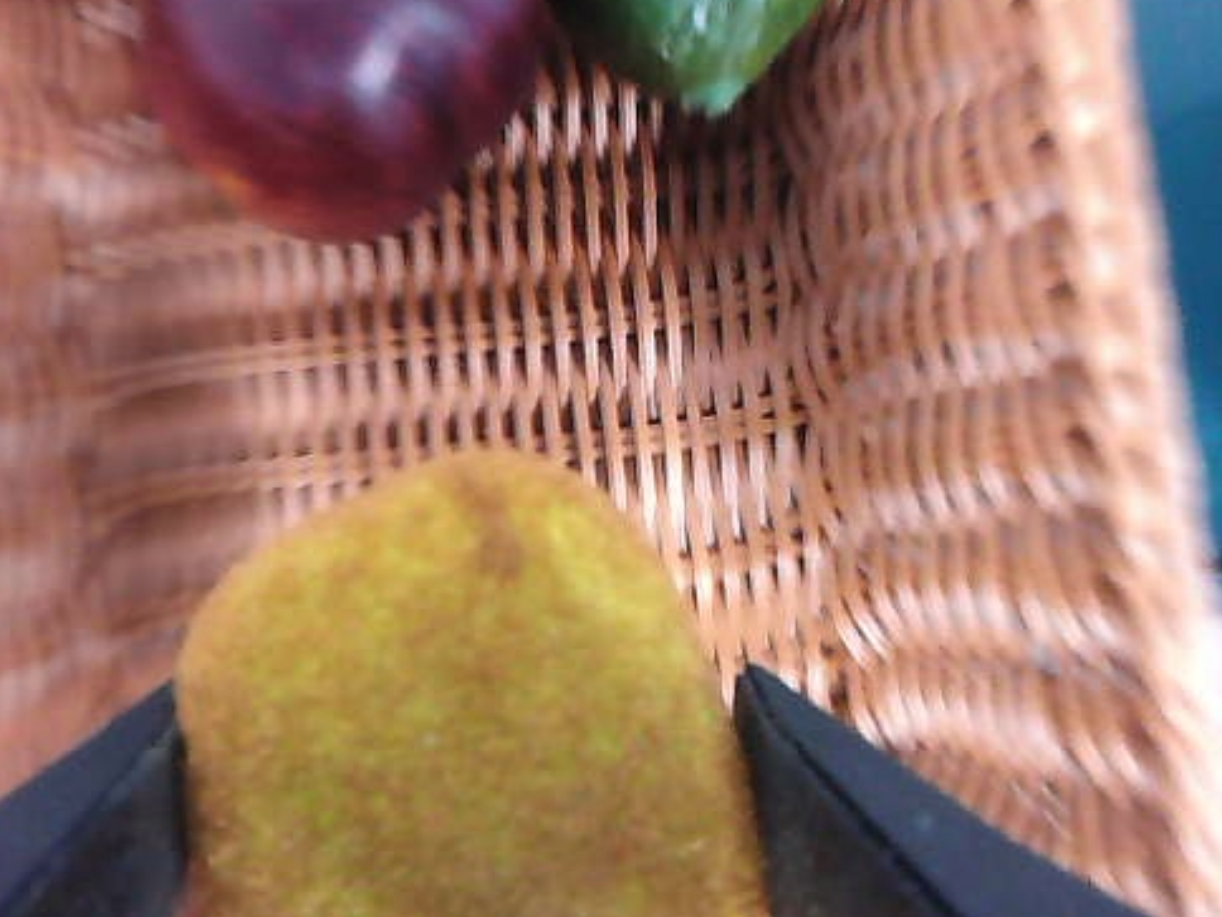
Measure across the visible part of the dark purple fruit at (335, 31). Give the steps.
True span: about 5.8 cm
Edge pixels: (145, 31), (541, 31)
Apparent span = 541 - 145 = 396 px
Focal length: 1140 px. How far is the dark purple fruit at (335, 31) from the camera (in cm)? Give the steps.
Depth = focal length * true span / apparent span = 1140 * 5.8 / 396 = 16.7 cm
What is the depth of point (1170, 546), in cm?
15.5
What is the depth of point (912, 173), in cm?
18.5
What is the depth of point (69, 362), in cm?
20.5
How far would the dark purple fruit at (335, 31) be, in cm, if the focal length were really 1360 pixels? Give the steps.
Depth = focal length * true span / apparent span = 1360 * 5.8 / 396 = 19.9 cm
